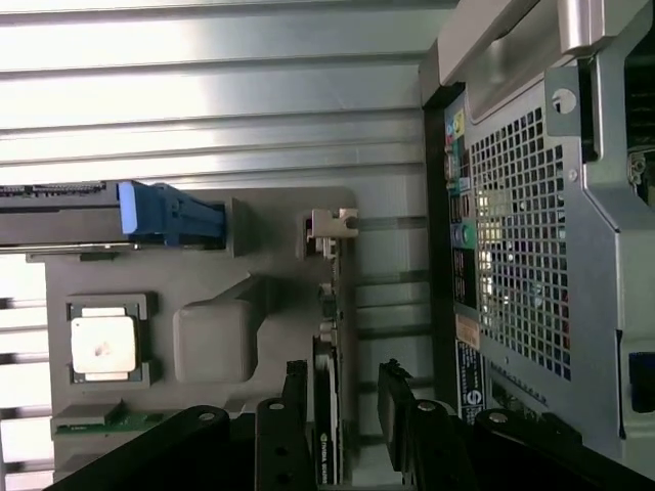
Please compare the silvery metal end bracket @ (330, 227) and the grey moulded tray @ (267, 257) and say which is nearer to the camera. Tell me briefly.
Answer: Closer: the silvery metal end bracket
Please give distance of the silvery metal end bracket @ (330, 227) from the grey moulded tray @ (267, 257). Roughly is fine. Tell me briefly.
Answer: roughly 129 millimeters
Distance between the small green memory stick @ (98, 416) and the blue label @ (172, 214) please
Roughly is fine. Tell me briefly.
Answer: Looks like 183 millimeters.
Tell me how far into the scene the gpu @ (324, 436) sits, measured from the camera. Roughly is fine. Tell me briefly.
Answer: Estimated at 214 millimeters.
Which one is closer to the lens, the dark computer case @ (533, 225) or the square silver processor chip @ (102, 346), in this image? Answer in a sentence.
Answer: The dark computer case sits closer.
